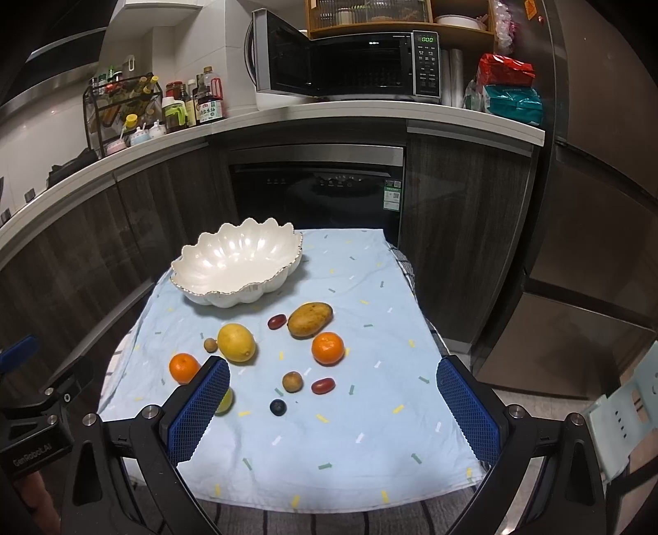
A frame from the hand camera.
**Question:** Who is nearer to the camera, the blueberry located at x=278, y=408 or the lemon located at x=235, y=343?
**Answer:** blueberry

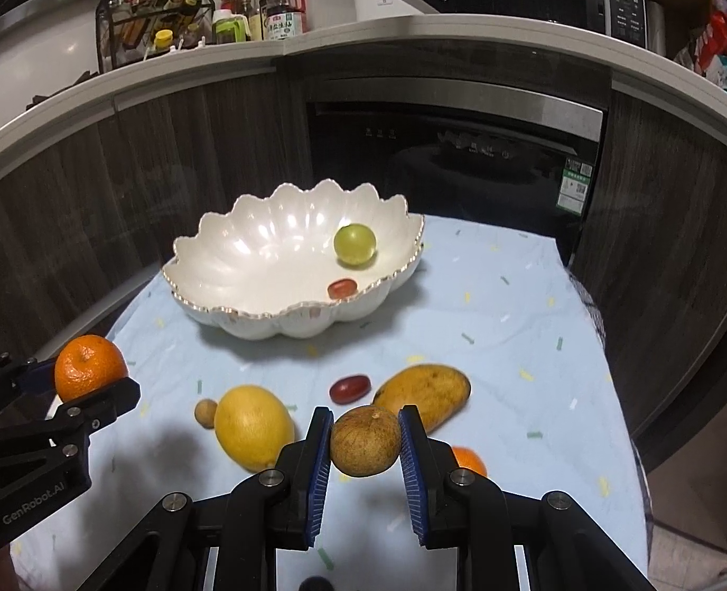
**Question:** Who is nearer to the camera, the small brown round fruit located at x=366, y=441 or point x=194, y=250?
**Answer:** small brown round fruit located at x=366, y=441

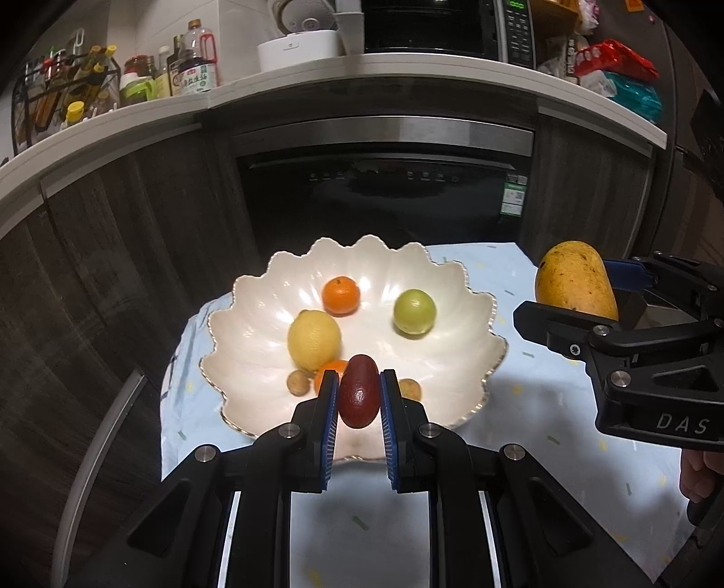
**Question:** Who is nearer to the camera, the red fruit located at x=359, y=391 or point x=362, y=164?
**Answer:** red fruit located at x=359, y=391

